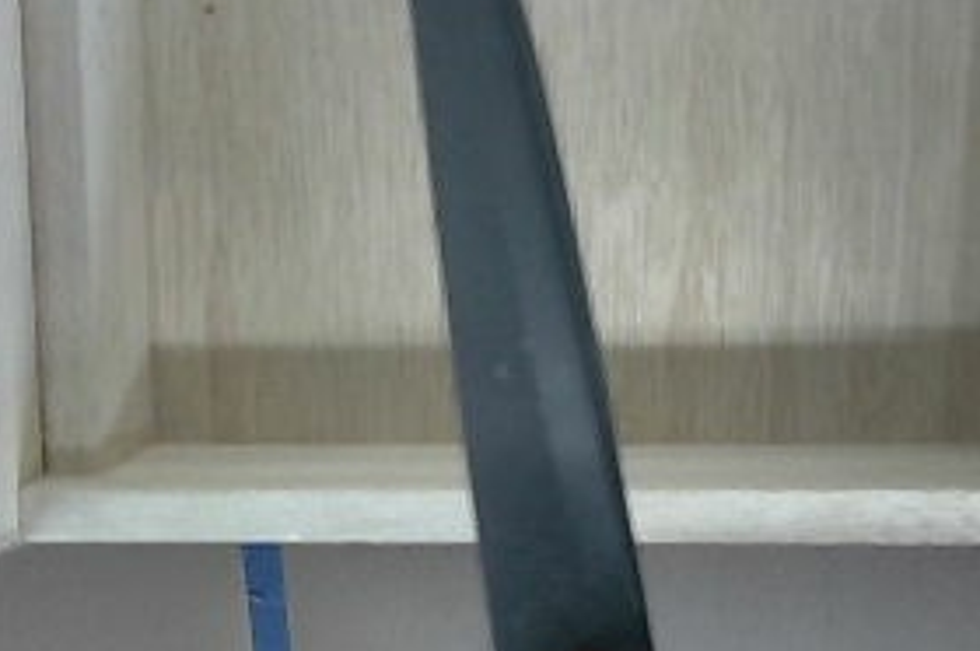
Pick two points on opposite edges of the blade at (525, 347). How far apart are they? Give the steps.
Actual size ≈ 1.2 cm
Endpoints: (455, 361), (592, 334)
Apparent size = √((592 − 455)² + (361 − 334)²) = 140 px
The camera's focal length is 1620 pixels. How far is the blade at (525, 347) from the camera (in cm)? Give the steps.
Distance from the camera = focal length × actual size ÷ apparent size = 1620 × 1.2 ÷ 140 = 13.9 cm
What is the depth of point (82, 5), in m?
0.259
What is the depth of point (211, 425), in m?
0.296
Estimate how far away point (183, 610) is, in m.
0.426
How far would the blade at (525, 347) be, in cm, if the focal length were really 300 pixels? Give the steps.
Distance from the camera = focal length × actual size ÷ apparent size = 300 × 1.2 ÷ 140 = 2.6 cm
